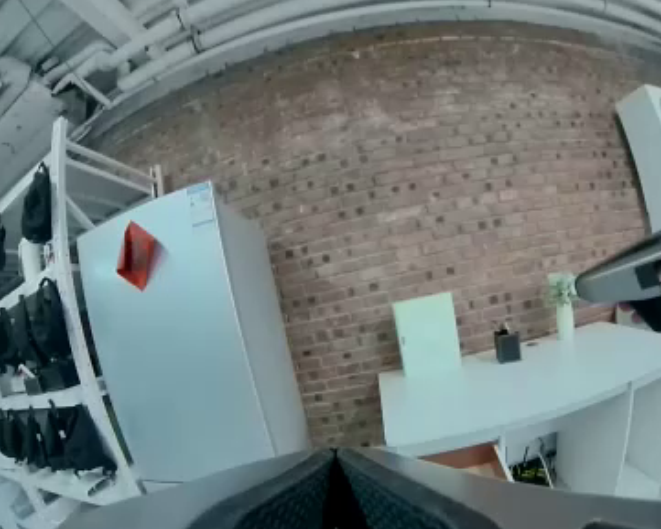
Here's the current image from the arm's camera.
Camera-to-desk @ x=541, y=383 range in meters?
0.76 m, roughly.
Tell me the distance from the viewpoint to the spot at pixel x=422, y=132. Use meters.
1.33 m.
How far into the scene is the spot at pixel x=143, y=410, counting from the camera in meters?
About 0.66 m from the camera.
